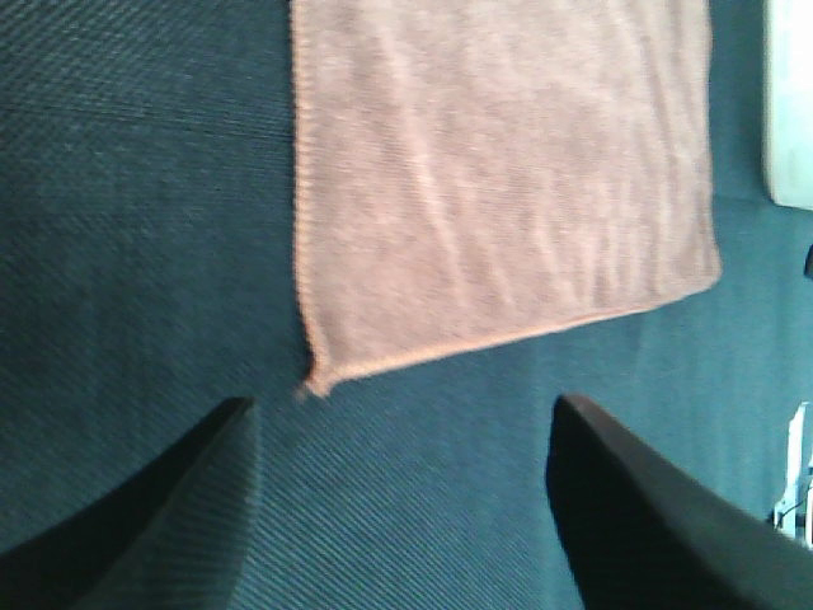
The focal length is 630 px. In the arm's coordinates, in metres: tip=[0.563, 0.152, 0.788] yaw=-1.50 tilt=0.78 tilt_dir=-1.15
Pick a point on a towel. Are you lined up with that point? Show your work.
Towel: pixel (497, 177)
Going straight down, the gripper lands at: (228, 369)
Gap right in the image: about 0.124 m
Gap up in the image: about 0.056 m
Image right, in the arm's axes = (cos(yaw), sin(yaw)) = (cos(-1.50), sin(-1.50)) = (0.071, -0.997)
Image up, in the arm's axes = (-sin(yaw), cos(yaw)) = (0.997, 0.071)
Move = gap right * image right + gap up * image up = 0.124 * (0.071, -0.997) + 0.056 * (0.997, 0.071) = (0.065, -0.120) m
Goal = tip + move = (0.563, 0.152) + (0.065, -0.120) = (0.628, 0.032) m
Distance to move = sqrt(0.065^2 + (-0.120)^2) = 0.136 m
Lined up (within 0.02 m)? 0.136 >= 0.02, so no
